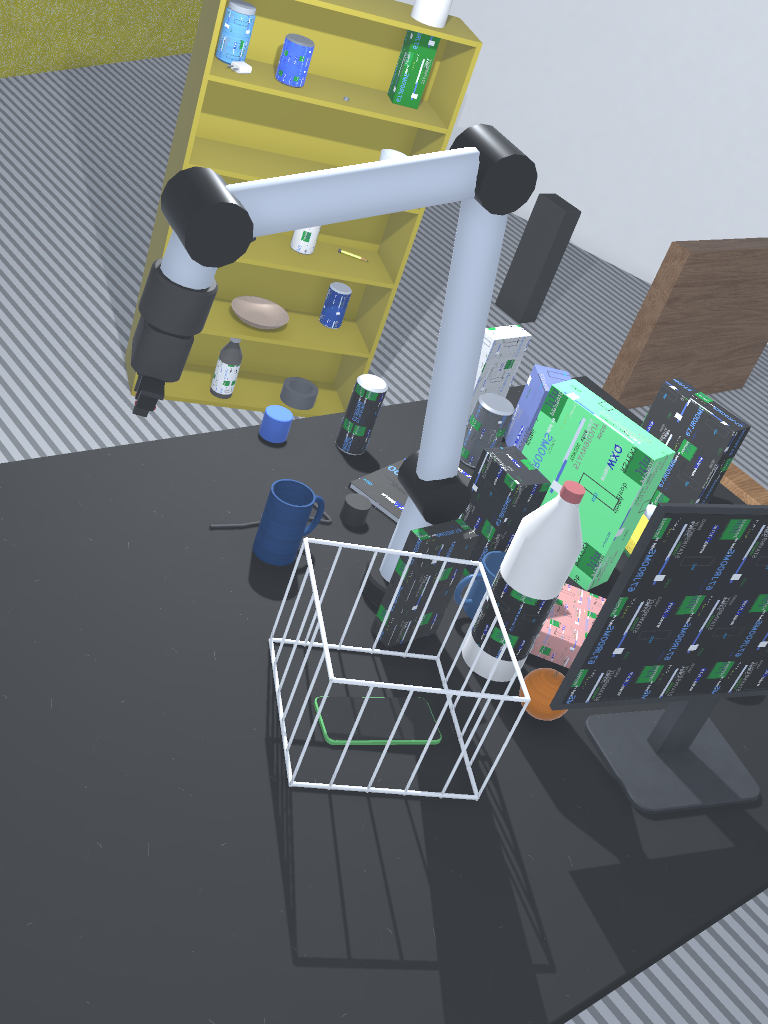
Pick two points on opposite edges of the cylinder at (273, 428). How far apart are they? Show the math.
True span ≈ 6.1 cm
Edge pixels: (270, 441), (281, 406)
Span in the image = sqrt((281 - 270)^2 + (441 - 406)^2) = 37 px
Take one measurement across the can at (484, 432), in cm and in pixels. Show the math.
True span ≈ 13.3 cm
Edge pixels: (470, 466), (499, 396)
Span in the image = sqrt((499 - 470)^2 + (466 - 396)^2) = 76 px
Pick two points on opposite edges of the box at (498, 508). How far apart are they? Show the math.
True span ≈ 17.6 cm
Edge pixels: (476, 560), (522, 454)
Span in the image = sqrt((522 - 476)^2 + (560 - 454)^2) = 116 px
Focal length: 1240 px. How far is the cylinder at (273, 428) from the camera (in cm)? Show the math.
Depth = focal length * true span / span in the image = 1240 * 6.1 / 37 = 204.4 cm
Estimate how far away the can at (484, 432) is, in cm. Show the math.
Depth = focal length * true span / span in the image = 1240 * 13.3 / 76 = 217.0 cm
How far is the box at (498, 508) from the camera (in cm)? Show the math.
Depth = focal length * true span / span in the image = 1240 * 17.6 / 116 = 188.1 cm
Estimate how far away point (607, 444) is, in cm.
189.5
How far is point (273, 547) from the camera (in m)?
1.774
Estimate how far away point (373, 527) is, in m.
1.945
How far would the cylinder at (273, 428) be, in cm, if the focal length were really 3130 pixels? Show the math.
Depth = focal length * true span / span in the image = 3130 * 6.1 / 37 = 516.0 cm
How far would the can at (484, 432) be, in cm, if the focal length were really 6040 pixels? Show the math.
Depth = focal length * true span / span in the image = 6040 * 13.3 / 76 = 1057.0 cm
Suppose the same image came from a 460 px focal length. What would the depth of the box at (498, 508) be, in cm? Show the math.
Depth = focal length * true span / span in the image = 460 * 17.6 / 116 = 69.8 cm
